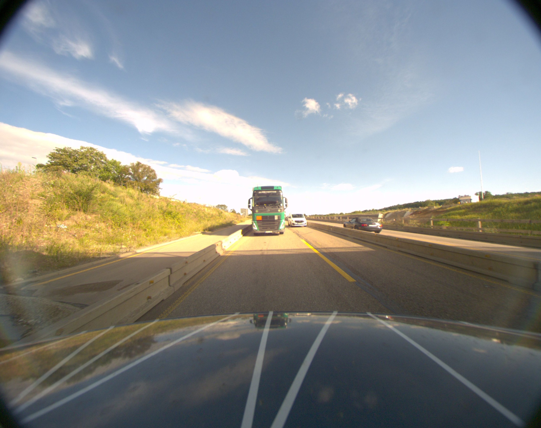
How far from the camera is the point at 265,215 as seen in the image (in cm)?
1356

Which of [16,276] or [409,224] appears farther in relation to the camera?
[409,224]

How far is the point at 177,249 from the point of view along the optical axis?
10.0 m

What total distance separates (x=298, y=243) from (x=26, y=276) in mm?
9684

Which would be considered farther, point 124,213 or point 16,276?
point 124,213

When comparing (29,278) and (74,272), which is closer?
(29,278)

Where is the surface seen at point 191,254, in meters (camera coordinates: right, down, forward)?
(-3.55, 1.69, 8.41)

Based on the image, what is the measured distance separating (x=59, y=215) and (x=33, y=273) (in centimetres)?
732

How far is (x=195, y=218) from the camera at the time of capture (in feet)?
88.8

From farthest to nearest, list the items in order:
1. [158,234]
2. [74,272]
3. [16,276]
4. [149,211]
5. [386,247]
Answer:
[149,211] > [158,234] > [386,247] > [74,272] > [16,276]

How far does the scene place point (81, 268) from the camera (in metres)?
6.37

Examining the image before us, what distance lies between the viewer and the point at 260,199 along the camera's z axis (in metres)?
15.2

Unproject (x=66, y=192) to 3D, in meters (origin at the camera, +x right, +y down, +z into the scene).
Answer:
(-12.99, -1.49, 12.01)

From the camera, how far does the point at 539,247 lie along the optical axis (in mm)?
8496

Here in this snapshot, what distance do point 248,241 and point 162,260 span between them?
5573mm

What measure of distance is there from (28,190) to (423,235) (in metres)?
26.3

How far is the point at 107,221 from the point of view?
13.0m

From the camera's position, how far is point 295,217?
26.0 metres

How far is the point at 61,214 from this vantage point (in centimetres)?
1038

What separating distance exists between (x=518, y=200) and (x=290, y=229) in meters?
53.0

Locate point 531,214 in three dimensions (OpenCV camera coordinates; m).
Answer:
(45.82, -0.37, 33.49)

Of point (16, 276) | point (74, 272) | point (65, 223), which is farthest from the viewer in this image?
point (65, 223)

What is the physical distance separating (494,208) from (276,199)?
5435 centimetres
